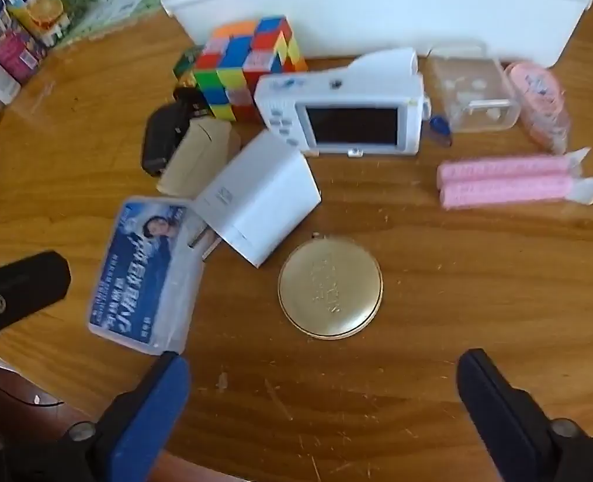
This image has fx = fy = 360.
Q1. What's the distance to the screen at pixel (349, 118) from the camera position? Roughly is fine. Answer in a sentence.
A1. The distance from the camera to the screen at pixel (349, 118) is 18 centimeters.

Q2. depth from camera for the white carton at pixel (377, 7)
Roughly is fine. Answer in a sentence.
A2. In this image, the depth of the white carton at pixel (377, 7) is roughly 20 centimeters.

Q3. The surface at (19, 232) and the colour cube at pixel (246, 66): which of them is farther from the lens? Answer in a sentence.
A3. Of the two, the surface at (19, 232) and the colour cube at pixel (246, 66), the farther is the surface at (19, 232).

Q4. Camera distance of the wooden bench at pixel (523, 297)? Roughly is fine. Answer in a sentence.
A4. The wooden bench at pixel (523, 297) is at a depth of 16 centimeters.

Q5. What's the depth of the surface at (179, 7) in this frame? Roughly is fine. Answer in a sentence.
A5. In camera coordinates, the surface at (179, 7) has a depth of 21 centimeters.

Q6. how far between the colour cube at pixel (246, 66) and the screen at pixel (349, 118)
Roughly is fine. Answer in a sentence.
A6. The screen at pixel (349, 118) lies at a distance from the colour cube at pixel (246, 66) of about 7 centimeters.

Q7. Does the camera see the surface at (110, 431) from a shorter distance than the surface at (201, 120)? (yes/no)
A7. Yes.

